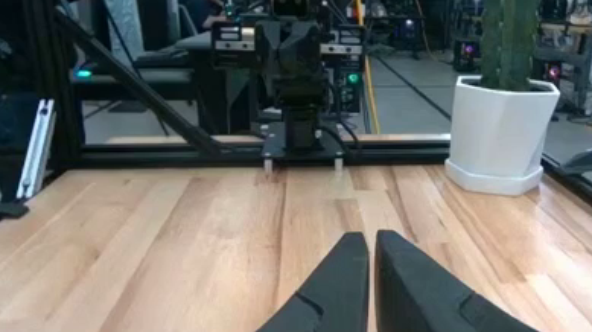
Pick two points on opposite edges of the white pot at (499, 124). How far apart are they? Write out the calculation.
True size ≈ 13.4 cm
Edges: (495, 192), (507, 92)
Size in pixels = sqrt((507 - 495)^2 + (192 - 92)^2) = 101 px
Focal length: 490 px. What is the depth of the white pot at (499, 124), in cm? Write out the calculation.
Distance = focal length * true size / size in pixels = 490 * 13.4 / 101 = 65.0 cm
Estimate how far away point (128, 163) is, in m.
0.76
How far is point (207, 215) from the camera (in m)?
0.60
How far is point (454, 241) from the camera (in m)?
0.53
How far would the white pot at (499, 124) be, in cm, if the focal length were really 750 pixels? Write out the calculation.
Distance = focal length * true size / size in pixels = 750 * 13.4 / 101 = 99.5 cm
